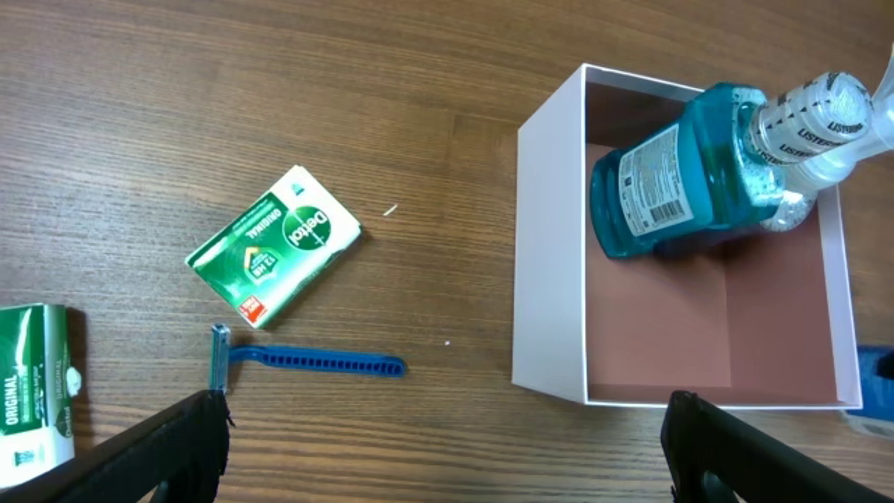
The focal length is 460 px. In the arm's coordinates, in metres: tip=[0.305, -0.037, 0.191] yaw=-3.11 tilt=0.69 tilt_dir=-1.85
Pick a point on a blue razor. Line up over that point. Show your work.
Blue razor: at (287, 356)
Where the gripper would land: (367, 365)
Gap right in the picture ≈ -0.049 m
Gap up in the picture ≈ 0.005 m
Picture right, in the arm's axes = (cos(yaw), sin(yaw)) = (cos(-3.11), sin(-3.11)) = (-1.000, -0.032)
Picture up, in the arm's axes = (-sin(yaw), cos(yaw)) = (0.032, -1.000)
Move = gap right × picture right + gap up × picture up = -0.049 × (-1.000, -0.032) + 0.005 × (0.032, -1.000) = (0.049, -0.003) m
Goal = tip + move = (0.305, -0.037) + (0.049, -0.003) = (0.354, -0.040) m
Length of the move = √(0.049² + (-0.003)²) = 0.049 m
Lined up already (within 0.02 m)? 0.049 ≥ 0.02, so no
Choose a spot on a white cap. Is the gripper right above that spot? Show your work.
White cap: at (812, 175)
Where the gripper would land: (367, 365)
Gap right in the picture ≈ 0.231 m
Gap up in the picture ≈ 0.106 m
Picture right, in the arm's axes = (cos(yaw), sin(yaw)) = (cos(-3.11), sin(-3.11)) = (-1.000, -0.032)
Picture up, in the arm's axes = (-sin(yaw), cos(yaw)) = (0.032, -1.000)
Move = gap right × picture right + gap up × picture up = 0.231 × (-1.000, -0.032) + 0.106 × (0.032, -1.000) = (-0.228, -0.113) m
Goal = tip + move = (0.305, -0.037) + (-0.228, -0.113) = (0.077, -0.150) m
Length of the move = √((-0.228)² + (-0.113)²) = 0.254 m
Lined up (within 0.02 m)? 0.254 ≥ 0.02, so no
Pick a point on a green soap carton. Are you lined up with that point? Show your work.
Green soap carton: at (274, 249)
Where the gripper would land: (367, 365)
Gap right in the picture ≈ -0.058 m
Gap up in the picture ≈ 0.067 m
Picture right, in the arm's axes = (cos(yaw), sin(yaw)) = (cos(-3.11), sin(-3.11)) = (-1.000, -0.032)
Picture up, in the arm's axes = (-sin(yaw), cos(yaw)) = (0.032, -1.000)
Move = gap right × picture right + gap up × picture up = -0.058 × (-1.000, -0.032) + 0.067 × (0.032, -1.000) = (0.060, -0.065) m
Goal = tip + move = (0.305, -0.037) + (0.060, -0.065) = (0.365, -0.102) m
Length of the move = √(0.060² + (-0.065)²) = 0.088 m
Lined up (within 0.02 m)? 0.088 ≥ 0.02, so no
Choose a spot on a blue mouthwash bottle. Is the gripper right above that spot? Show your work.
Blue mouthwash bottle: at (685, 186)
Where the gripper would land: (367, 365)
Gap right in the picture ≈ 0.166 m
Gap up in the picture ≈ 0.101 m
Picture right, in the arm's axes = (cos(yaw), sin(yaw)) = (cos(-3.11), sin(-3.11)) = (-1.000, -0.032)
Picture up, in the arm's axes = (-sin(yaw), cos(yaw)) = (0.032, -1.000)
Move = gap right × picture right + gap up × picture up = 0.166 × (-1.000, -0.032) + 0.101 × (0.032, -1.000) = (-0.163, -0.106) m
Goal = tip + move = (0.305, -0.037) + (-0.163, -0.106) = (0.142, -0.143) m
Length of the move = √((-0.163)² + (-0.106)²) = 0.194 m
Lined up (within 0.02 m)? 0.194 ≥ 0.02, so no
